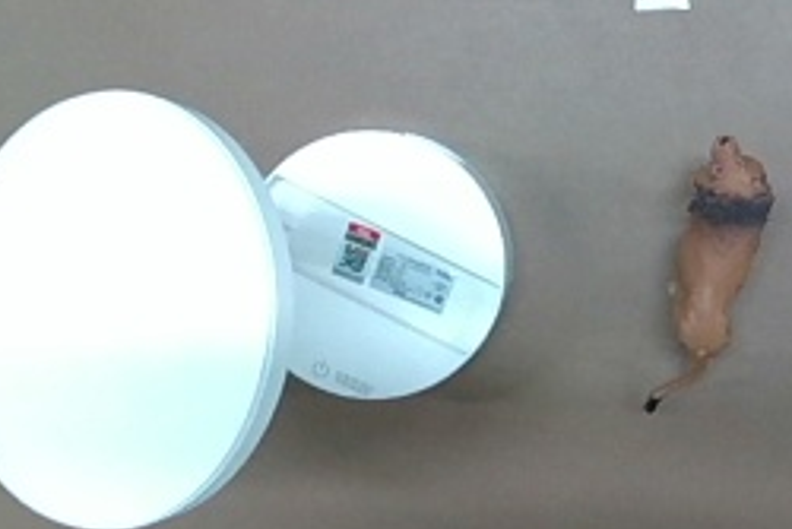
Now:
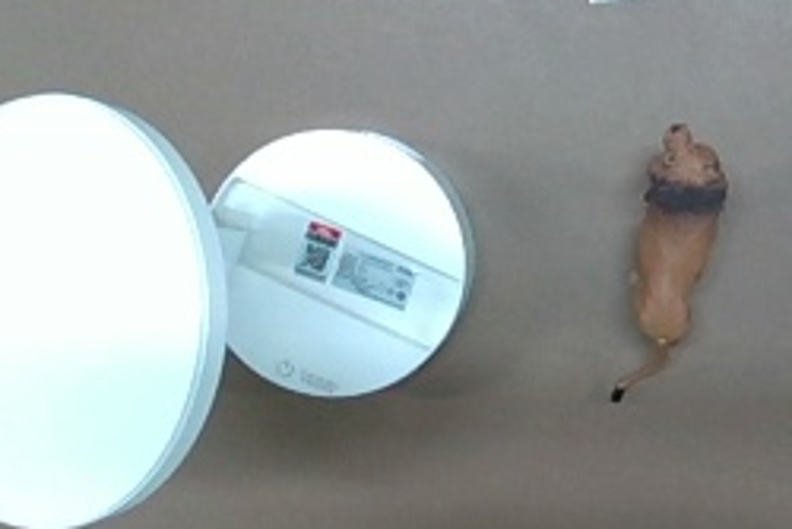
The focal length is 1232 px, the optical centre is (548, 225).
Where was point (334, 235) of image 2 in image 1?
[373, 237]
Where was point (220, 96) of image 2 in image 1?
[262, 94]
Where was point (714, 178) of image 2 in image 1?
[761, 191]
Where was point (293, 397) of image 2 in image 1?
[326, 398]
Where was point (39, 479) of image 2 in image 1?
[97, 479]
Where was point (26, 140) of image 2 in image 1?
[92, 137]
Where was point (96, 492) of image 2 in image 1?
[157, 493]
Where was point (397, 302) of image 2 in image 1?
[435, 306]
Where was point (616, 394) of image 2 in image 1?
[650, 404]
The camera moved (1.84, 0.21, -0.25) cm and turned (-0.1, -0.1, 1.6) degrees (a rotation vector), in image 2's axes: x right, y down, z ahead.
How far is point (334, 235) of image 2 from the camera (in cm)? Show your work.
In image 1: (373, 237)
Lens distortion: small
Corrected for the turn = (373, 237) rotated by (0.1, 0.1, -1.6) degrees = (376, 240)
Parallax in x = 376 - 334 = 42 px
Pixels from centre = 376 - 548 = -172 px
Depth = (focal length · move right - pixels from centre · move ahead) / parallax = (1232 · 1.84 - (-172) · (-0.25)) / 42 = (2266.88 - 43) / 42 = 2223.88 / 42 = 52.9 cm
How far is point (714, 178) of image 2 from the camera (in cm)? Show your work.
In image 1: (761, 191)
Lens distortion: small
Corrected for the turn = (761, 191) rotated by (0.1, 0.1, -1.6) degrees = (762, 183)
Parallax in x = 762 - 714 = 48 px
Pixels from centre = 762 - 548 = 214 px
Depth = (focal length · move right - pixels from centre · move ahead) / parallax = (1232 · 1.84 - 214 · (-0.25)) / 48 = (2266.88 - (-53.5)) / 48 = 2320.38 / 48 = 48.3 cm
